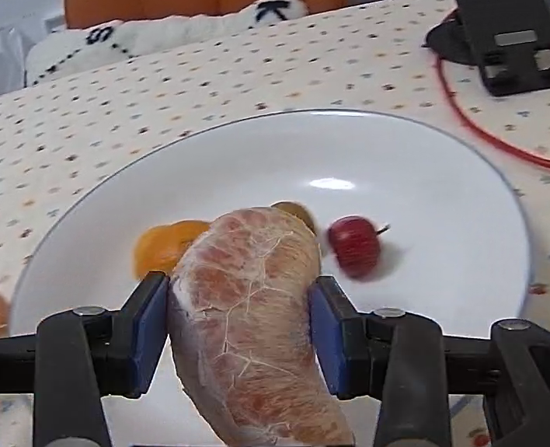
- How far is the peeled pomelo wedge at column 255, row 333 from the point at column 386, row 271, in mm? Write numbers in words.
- One hundred thirty-three millimetres.
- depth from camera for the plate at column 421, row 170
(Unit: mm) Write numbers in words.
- Two hundred fifty-six millimetres.
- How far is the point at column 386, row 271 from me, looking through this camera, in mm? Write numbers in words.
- Two hundred forty-two millimetres.
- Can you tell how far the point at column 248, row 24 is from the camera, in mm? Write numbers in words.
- Seven hundred two millimetres.
